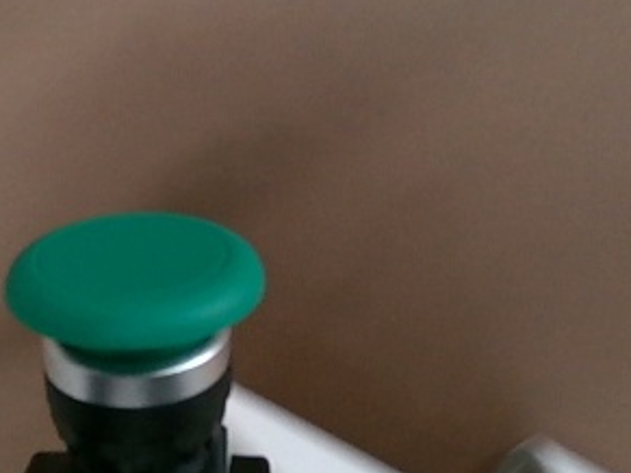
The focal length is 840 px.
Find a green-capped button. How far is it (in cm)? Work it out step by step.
Pixel: (120, 285)
Opposite edges: (7, 284), (263, 284)
Span in the image = 263 − 7 = 256 px
Real span ≈ 3.9 cm
Distance from the camera = focal length × real span ÷ span in the image = 840 × 3.9 ÷ 256 = 12.8 cm
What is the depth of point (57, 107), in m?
0.337
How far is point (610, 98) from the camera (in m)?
0.321
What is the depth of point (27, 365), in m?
0.373
